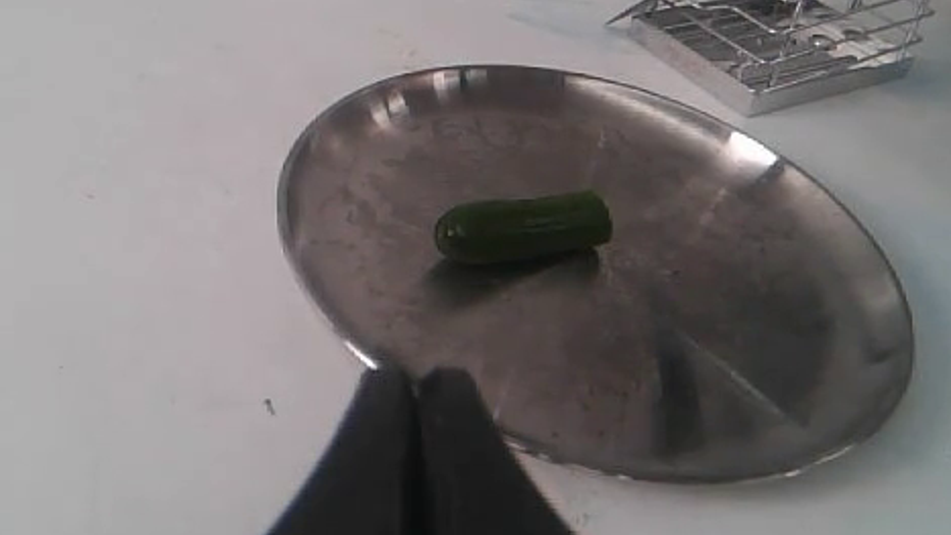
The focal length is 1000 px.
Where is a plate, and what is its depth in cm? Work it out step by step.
Pixel: (728, 342)
Edges: (287, 159), (903, 389)
Span in pixels = √((903 - 287)² + (389 - 159)²) = 658 px
Real span ≈ 25.3 cm
Distance = focal length × real span / span in pixels = 1000 × 25.3 / 658 = 38.4 cm
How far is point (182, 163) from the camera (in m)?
0.43
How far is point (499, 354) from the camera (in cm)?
36.4
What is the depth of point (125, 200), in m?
0.40
